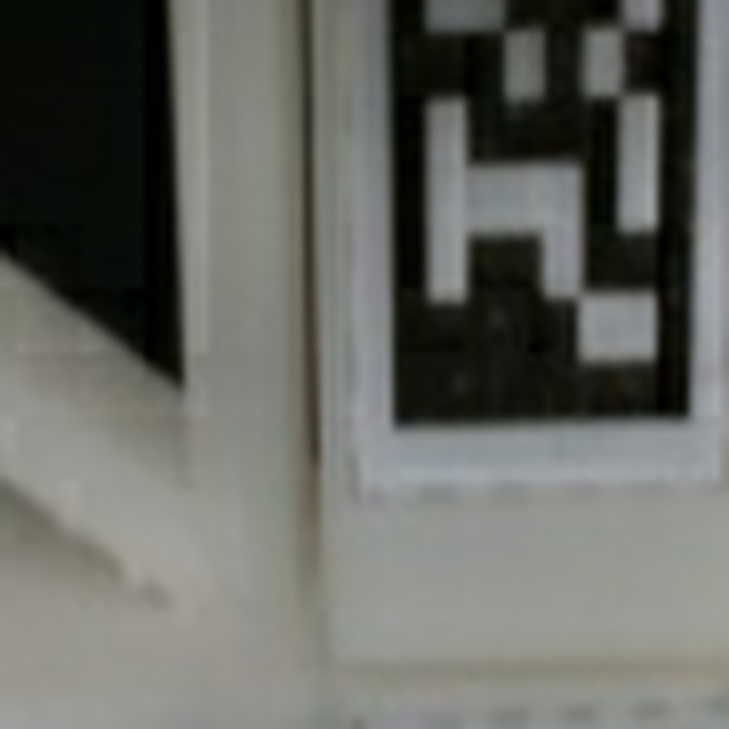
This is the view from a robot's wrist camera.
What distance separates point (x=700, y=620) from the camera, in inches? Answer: 3.4 inches
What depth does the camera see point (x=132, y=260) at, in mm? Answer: 187 millimetres
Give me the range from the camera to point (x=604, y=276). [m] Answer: 0.083 metres
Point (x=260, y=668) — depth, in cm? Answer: 9.0 centimetres
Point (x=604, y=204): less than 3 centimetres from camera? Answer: Nope
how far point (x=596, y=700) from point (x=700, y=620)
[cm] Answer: 0.8 centimetres
